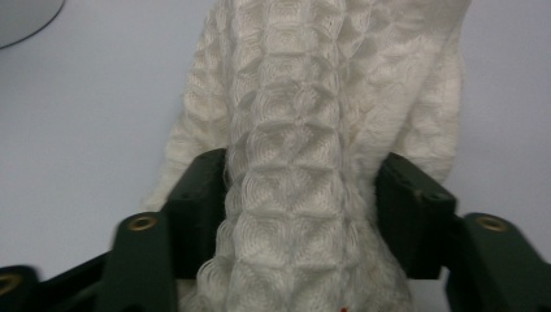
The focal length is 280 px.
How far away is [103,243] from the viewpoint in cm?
10.6

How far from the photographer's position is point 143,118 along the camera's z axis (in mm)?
137

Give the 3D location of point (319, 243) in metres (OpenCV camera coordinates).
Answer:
(0.011, 0.022, 0.069)

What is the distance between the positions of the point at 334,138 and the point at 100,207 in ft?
0.328

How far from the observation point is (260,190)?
0.245 ft

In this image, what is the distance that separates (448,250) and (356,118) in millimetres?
49

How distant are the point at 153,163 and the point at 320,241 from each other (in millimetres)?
80

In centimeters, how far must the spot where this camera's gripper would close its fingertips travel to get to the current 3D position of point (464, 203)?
7.0

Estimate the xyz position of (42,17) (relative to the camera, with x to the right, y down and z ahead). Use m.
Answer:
(-0.137, -0.081, 0.165)

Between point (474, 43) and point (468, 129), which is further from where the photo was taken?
point (474, 43)

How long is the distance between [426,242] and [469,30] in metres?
0.145

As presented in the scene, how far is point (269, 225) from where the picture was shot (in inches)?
2.80

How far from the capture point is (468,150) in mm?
116

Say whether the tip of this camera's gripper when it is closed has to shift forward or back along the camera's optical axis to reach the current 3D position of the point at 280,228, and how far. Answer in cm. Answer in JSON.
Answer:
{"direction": "back", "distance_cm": 4.2}

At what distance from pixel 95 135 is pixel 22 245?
5.2 centimetres

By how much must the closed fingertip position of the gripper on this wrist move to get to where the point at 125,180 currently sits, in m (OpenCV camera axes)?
(-0.074, 0.004, 0.009)

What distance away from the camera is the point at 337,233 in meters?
0.070

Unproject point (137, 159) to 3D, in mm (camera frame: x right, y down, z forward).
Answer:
(-62, 2, 126)

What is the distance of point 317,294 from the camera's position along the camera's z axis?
6.5cm

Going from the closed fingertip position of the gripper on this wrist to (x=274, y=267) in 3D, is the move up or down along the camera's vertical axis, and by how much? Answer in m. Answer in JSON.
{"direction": "down", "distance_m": 0.020}

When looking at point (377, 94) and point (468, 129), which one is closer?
point (377, 94)

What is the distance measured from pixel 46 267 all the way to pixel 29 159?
0.057 metres

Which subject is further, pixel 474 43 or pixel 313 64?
pixel 474 43

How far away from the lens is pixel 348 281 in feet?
0.229

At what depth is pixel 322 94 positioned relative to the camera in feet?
0.267

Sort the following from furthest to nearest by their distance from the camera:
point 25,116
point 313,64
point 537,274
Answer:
point 25,116
point 313,64
point 537,274

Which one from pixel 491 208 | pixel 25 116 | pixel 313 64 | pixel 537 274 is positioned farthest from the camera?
pixel 25 116
